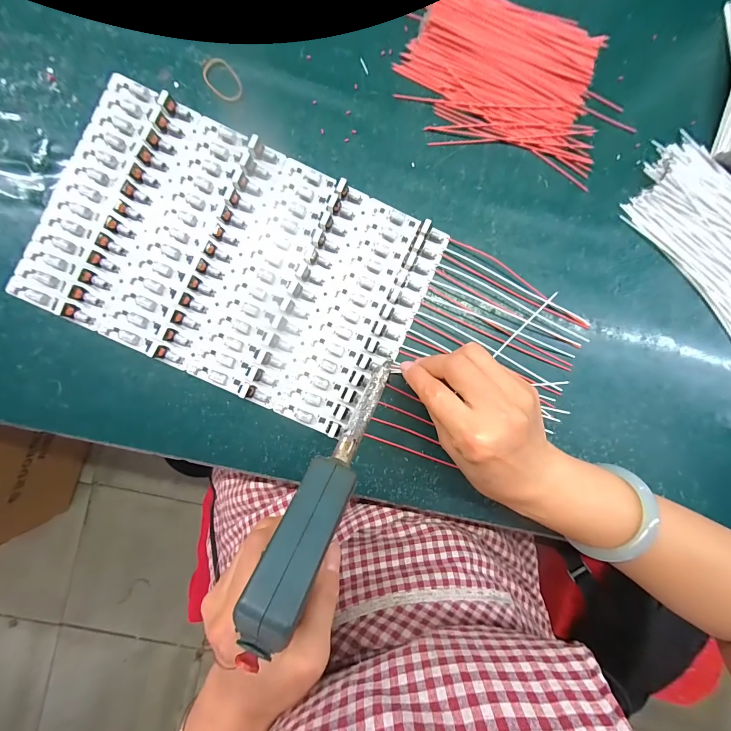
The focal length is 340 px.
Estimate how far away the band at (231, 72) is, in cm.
27.3
